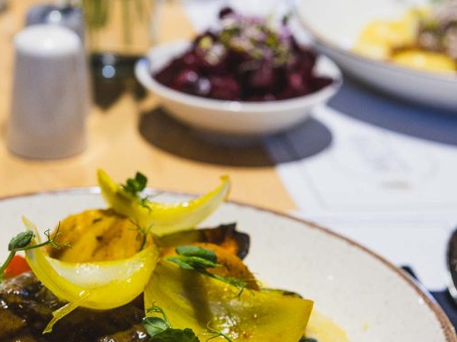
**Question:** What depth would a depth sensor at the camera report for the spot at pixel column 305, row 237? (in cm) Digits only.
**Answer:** 67.7

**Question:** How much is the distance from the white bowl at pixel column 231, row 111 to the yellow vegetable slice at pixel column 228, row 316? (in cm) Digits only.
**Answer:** 27.2

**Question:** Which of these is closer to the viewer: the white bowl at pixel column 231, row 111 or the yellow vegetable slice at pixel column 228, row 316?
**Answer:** yellow vegetable slice

